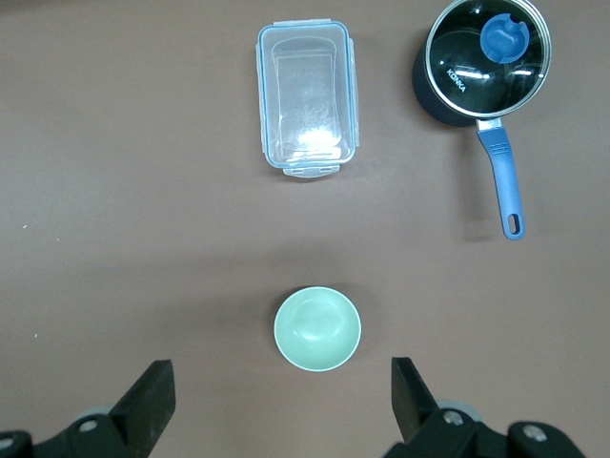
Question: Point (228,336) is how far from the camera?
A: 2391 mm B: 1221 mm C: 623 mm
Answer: C: 623 mm

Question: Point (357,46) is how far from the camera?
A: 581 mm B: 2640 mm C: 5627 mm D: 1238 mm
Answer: A: 581 mm

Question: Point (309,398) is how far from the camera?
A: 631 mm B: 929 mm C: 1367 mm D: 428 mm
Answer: A: 631 mm

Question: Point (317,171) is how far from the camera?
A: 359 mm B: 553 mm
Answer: B: 553 mm

